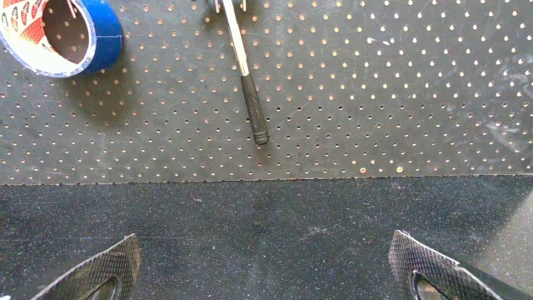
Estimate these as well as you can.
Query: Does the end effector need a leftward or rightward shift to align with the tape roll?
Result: left
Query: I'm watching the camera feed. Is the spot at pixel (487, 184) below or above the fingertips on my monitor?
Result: above
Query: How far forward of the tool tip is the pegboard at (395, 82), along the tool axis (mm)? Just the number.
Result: 255
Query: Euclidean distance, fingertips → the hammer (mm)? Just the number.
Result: 242
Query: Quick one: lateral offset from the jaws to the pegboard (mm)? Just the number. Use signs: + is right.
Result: +150
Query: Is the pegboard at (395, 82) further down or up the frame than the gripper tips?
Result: up
